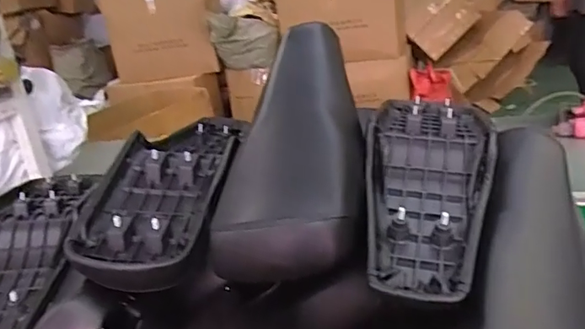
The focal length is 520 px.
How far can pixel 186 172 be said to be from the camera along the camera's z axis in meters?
0.752

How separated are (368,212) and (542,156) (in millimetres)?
319

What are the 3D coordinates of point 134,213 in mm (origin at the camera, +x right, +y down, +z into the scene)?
(-212, 66, 701)

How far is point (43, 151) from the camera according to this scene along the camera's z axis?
1.360 meters

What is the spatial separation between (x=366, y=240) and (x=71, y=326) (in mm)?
374

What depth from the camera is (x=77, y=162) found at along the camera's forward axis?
1.420 meters

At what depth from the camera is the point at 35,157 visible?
4.377ft

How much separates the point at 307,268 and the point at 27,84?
106.2cm

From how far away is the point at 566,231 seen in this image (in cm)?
66.6

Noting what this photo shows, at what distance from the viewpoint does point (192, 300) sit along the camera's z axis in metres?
0.733

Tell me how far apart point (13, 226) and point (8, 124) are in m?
0.465

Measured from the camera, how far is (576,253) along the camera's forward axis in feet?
2.118

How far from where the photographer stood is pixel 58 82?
1.466 meters

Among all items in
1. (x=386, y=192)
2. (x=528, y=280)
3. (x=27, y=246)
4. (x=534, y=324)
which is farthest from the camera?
(x=27, y=246)

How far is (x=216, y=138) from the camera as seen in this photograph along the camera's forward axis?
1.022 meters

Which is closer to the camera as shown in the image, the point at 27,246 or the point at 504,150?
the point at 504,150

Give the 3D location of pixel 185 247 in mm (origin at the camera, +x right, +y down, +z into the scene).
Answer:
(-129, 100, 629)

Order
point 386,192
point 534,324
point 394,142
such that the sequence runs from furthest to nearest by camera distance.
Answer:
point 394,142, point 386,192, point 534,324

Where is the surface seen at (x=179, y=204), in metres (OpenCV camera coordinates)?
(-0.156, 0.055, 0.717)

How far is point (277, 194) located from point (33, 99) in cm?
88.2

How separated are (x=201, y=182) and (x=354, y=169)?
0.233 metres

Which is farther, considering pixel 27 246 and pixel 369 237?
pixel 27 246

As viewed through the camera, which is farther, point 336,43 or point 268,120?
point 336,43
